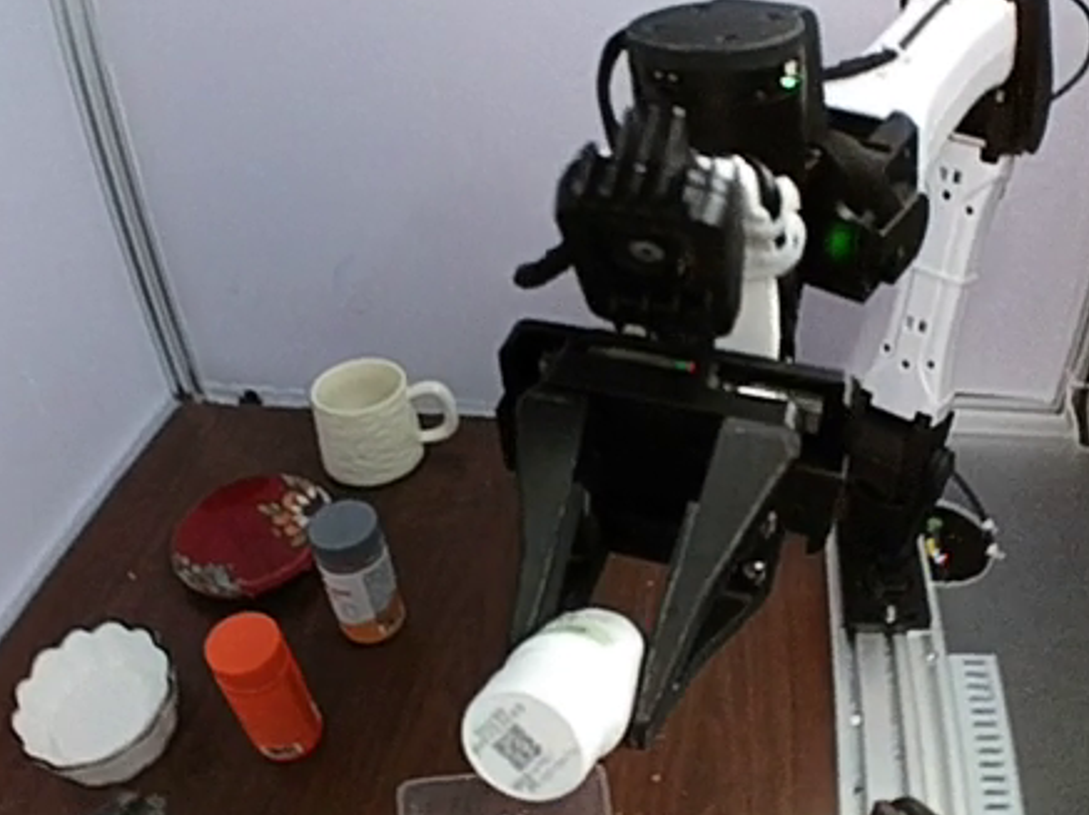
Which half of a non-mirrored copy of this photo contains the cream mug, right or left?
left

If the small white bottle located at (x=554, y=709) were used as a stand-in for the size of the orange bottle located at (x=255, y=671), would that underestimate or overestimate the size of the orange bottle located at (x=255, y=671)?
underestimate

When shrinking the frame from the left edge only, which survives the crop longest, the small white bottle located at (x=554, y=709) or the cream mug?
the small white bottle

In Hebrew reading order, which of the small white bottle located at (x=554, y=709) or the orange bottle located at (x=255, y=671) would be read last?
the orange bottle

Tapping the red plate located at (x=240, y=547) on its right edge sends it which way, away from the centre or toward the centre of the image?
away from the centre

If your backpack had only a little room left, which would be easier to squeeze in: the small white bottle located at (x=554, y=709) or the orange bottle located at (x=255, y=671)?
the small white bottle

